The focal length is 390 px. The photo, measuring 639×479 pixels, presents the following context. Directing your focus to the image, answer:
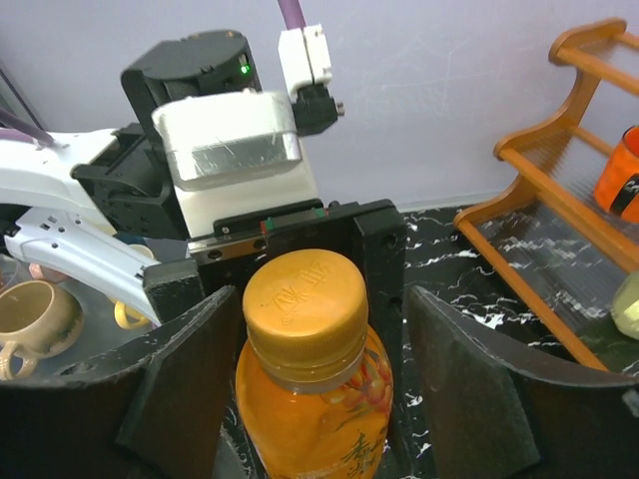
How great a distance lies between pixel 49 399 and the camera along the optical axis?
4.8 centimetres

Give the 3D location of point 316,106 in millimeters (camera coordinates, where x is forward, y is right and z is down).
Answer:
(135, -3, -48)

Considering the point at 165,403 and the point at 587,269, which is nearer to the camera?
the point at 165,403

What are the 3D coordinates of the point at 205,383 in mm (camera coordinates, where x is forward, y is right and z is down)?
(107, -32, 38)

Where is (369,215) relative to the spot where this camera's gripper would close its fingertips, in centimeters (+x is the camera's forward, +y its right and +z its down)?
(1.9, 2.2, -3.2)

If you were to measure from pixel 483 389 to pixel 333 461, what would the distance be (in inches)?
3.42

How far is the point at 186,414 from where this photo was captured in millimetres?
93

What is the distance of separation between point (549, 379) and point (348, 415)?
8.7 centimetres

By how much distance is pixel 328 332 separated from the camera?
0.109 m

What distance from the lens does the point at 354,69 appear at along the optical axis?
0.573 metres

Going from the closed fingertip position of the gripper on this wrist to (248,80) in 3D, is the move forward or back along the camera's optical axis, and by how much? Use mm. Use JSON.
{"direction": "forward", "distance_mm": 50}

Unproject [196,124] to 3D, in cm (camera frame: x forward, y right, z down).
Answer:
(11.7, -3.8, -3.6)

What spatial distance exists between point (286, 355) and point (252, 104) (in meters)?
0.077

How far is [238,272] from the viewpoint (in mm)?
175

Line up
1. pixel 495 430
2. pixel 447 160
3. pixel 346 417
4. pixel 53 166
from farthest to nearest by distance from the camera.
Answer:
pixel 447 160
pixel 53 166
pixel 346 417
pixel 495 430

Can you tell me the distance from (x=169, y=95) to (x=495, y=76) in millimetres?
572

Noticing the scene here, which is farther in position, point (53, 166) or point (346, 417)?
point (53, 166)

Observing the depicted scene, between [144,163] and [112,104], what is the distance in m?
0.399

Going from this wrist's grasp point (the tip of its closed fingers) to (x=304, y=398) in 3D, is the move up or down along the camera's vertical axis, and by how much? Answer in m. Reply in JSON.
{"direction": "down", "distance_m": 0.032}

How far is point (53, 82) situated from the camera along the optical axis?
21.30 inches

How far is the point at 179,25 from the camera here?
0.505m

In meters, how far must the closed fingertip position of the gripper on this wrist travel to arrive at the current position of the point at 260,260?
0.039

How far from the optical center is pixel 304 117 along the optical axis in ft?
0.442

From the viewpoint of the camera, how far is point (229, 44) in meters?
0.195

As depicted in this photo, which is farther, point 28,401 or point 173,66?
point 173,66

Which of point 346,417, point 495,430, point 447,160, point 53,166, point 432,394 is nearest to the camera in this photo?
point 495,430

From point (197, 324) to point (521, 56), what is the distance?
0.656 metres
